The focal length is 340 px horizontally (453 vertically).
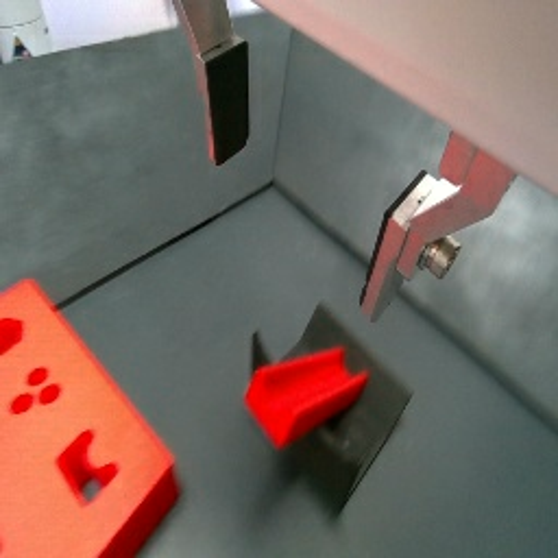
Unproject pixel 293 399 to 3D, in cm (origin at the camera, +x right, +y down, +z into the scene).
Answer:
(1.6, 6.9, 26.3)

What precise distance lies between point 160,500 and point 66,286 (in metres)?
0.236

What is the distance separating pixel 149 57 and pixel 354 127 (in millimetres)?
300

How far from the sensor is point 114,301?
41.0cm

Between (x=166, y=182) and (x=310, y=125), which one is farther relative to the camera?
(x=310, y=125)

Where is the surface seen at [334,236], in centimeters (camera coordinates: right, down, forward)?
(9.2, -5.0, 50.8)

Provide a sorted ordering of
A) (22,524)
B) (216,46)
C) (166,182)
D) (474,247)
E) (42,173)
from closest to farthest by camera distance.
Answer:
(216,46), (22,524), (42,173), (474,247), (166,182)

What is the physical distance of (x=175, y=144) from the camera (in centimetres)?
47.5

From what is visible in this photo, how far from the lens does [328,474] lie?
28.6cm

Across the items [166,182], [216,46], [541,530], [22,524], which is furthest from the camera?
[166,182]

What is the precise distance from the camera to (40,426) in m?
0.268

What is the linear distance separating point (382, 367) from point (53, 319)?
32.5 centimetres

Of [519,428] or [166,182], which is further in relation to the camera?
[166,182]

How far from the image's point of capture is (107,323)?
1.284ft

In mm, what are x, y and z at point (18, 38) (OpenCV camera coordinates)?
(-368, -264, 491)

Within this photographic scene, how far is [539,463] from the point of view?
338 millimetres

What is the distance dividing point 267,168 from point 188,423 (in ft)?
1.120

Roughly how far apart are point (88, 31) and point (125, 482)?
2.965ft

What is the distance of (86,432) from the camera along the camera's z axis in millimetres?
271

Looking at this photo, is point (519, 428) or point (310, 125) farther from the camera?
point (310, 125)

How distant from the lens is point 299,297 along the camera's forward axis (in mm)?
439

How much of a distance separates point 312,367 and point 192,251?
0.238m

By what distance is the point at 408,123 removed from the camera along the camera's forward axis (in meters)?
0.475
